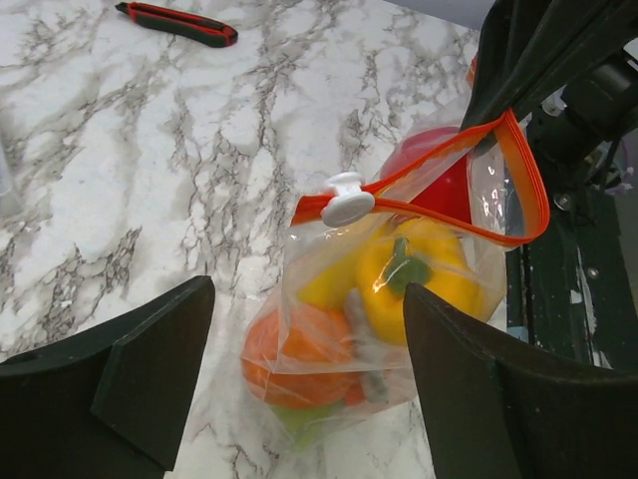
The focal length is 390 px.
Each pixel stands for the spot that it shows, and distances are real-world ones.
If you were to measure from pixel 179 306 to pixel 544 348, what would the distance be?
0.392 meters

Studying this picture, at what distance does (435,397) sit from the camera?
0.108 m

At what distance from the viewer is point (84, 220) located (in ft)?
1.207

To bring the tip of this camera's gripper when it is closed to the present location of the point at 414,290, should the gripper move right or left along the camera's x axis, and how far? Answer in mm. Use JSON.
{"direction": "right", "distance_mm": 38}

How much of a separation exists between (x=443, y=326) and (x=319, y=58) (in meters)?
0.539

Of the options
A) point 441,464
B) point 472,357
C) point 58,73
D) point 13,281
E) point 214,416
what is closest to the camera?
point 472,357

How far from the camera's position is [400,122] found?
0.518m

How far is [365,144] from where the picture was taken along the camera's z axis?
1.593 feet

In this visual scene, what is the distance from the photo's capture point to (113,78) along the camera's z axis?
46.6 cm

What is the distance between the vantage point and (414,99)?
548 millimetres

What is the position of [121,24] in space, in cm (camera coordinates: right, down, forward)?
(-26.9, -29.4, 51.7)

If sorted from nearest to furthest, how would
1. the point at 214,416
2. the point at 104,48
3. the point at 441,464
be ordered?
1. the point at 441,464
2. the point at 214,416
3. the point at 104,48

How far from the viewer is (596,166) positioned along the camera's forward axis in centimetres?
52.0

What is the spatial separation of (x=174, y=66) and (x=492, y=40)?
1.373ft

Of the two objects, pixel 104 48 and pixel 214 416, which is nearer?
pixel 214 416

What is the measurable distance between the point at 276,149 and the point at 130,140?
0.526ft

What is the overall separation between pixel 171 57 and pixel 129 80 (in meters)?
0.068

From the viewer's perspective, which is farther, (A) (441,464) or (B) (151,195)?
(B) (151,195)

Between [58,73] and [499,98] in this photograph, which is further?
[58,73]

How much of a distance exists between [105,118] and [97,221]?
13.8 centimetres

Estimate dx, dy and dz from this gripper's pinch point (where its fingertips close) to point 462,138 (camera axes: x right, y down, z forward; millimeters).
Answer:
(70, -66, 26)

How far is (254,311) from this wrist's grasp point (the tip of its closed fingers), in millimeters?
215

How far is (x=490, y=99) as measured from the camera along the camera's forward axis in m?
0.186

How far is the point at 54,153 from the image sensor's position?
1.308ft

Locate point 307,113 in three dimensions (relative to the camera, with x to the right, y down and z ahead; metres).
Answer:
(-0.018, -0.166, 0.494)

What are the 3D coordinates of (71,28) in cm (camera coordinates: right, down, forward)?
(-32.2, -27.7, 49.6)

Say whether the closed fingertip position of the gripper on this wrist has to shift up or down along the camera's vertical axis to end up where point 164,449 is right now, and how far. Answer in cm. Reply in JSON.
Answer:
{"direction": "down", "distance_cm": 3.8}
